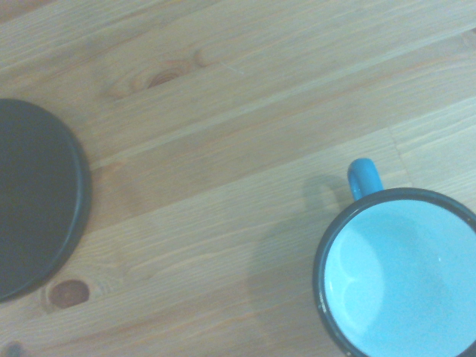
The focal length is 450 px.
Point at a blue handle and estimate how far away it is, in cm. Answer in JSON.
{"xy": [362, 175], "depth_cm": 25.7}
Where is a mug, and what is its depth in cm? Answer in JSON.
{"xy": [394, 274], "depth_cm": 28.5}
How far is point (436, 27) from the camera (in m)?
0.326
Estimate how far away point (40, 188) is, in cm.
33.1
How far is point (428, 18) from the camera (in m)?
0.328
